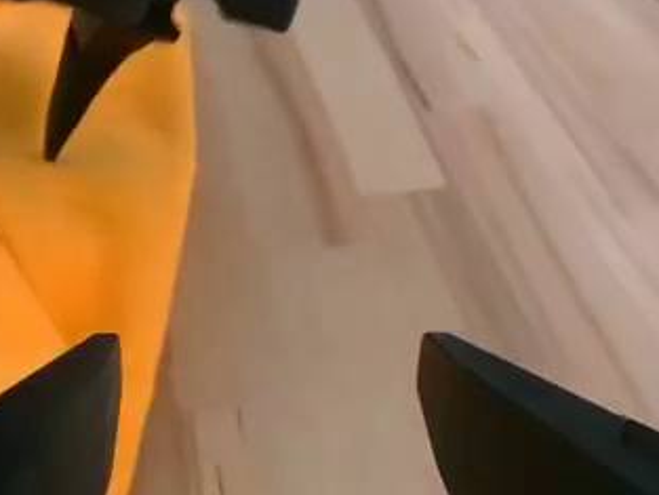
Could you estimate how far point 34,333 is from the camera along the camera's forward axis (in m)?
0.207

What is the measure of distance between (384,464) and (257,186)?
131 millimetres

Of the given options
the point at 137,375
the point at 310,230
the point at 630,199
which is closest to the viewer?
the point at 137,375

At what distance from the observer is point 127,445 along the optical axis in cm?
21.0

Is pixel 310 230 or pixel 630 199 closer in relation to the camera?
pixel 310 230

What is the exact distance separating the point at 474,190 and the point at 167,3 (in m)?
0.161

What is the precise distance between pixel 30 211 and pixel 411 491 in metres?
0.165

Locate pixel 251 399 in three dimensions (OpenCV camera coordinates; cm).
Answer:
(-2.8, 5.3, 23.7)

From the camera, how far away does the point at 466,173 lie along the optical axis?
0.325 metres

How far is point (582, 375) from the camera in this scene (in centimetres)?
26.5

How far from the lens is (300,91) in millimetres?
348

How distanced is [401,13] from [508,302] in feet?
0.656

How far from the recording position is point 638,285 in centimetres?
29.7

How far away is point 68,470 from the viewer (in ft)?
0.247

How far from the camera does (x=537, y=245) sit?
30.3 cm

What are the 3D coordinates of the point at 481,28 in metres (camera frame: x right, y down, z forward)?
(0.083, -0.124, 0.403)

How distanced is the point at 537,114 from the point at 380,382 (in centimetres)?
18.0

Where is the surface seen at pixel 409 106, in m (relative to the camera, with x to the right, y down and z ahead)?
(0.038, -0.070, 0.351)

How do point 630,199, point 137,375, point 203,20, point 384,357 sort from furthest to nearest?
point 203,20 > point 630,199 > point 384,357 > point 137,375

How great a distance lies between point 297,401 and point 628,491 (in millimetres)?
179

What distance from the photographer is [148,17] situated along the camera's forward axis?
0.226m

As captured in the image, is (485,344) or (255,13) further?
(485,344)
